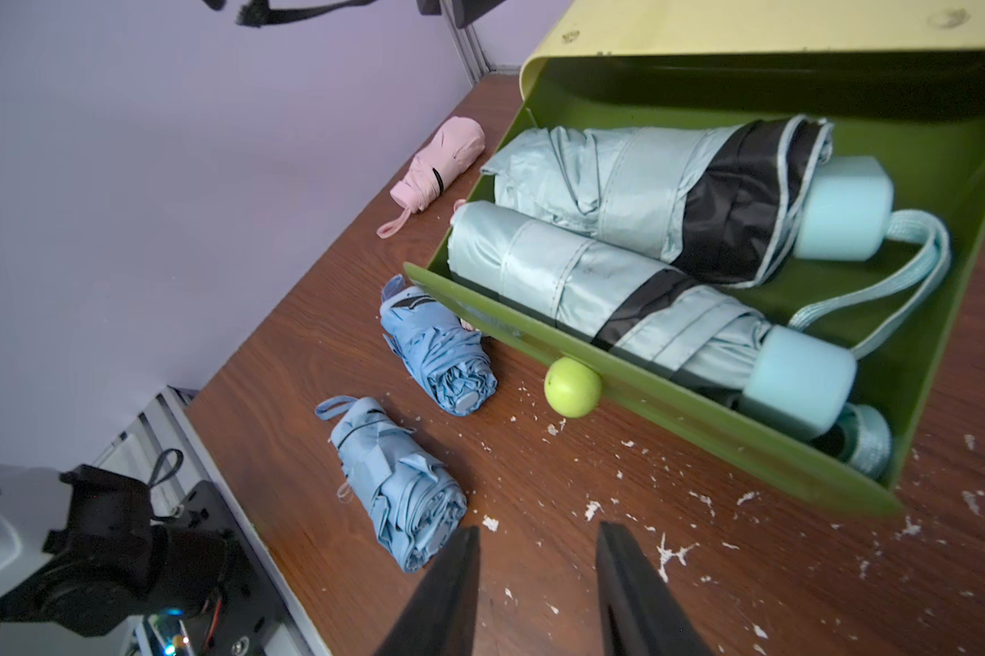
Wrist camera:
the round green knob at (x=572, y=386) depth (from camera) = 150 mm
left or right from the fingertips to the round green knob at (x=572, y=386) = right
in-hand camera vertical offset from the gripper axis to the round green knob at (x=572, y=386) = 3 mm up
